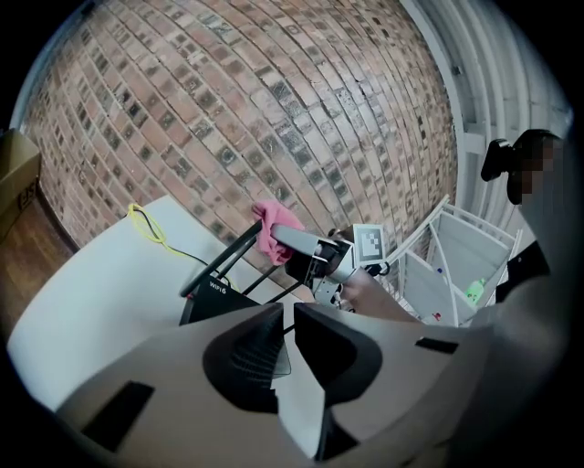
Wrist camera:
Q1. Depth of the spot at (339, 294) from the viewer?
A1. Approximately 0.228 meters

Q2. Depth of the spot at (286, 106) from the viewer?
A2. Approximately 0.329 meters

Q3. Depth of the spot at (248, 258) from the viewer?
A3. Approximately 0.529 meters

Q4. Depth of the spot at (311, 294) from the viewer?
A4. Approximately 0.748 meters

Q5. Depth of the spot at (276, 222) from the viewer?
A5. Approximately 0.220 meters

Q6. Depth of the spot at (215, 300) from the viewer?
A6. Approximately 0.233 meters

